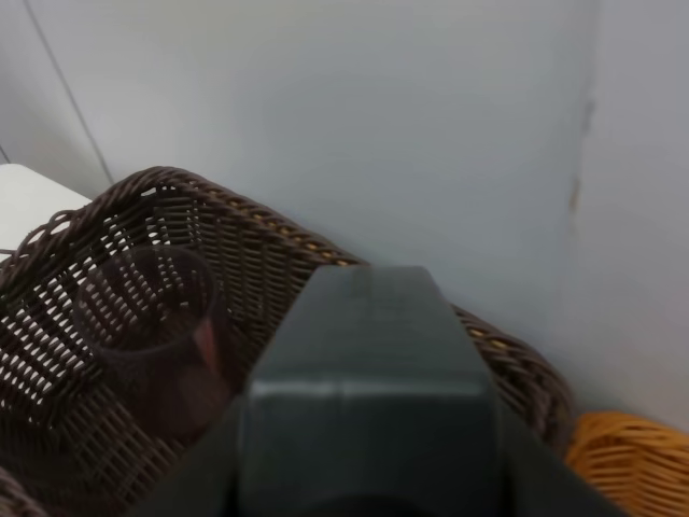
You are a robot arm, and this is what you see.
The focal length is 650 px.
Which is farther out, pixel (58, 255) or pixel (576, 185)?
Answer:
pixel (58, 255)
How far away from the viewer does pixel (110, 92) sit? [inches]
Answer:
approximately 17.9 inches
So how far away from us is pixel (503, 303) in this picture? [inches]
Answer:
approximately 13.5 inches
How far away does pixel (208, 19) sit from the point where this was shot? [inches]
Answer:
approximately 13.4 inches
what's the real distance pixel (58, 255) to pixel (110, 92)
[inches]
Answer:
approximately 5.1 inches
Pixel (576, 185) to pixel (503, 303), how far? [inches]
Answer:
approximately 3.6 inches
What's the range from the camera to pixel (52, 387)? [inches]
Answer:
approximately 16.0 inches
Depth to pixel (198, 383), please. [inches]
Answer:
approximately 14.7 inches
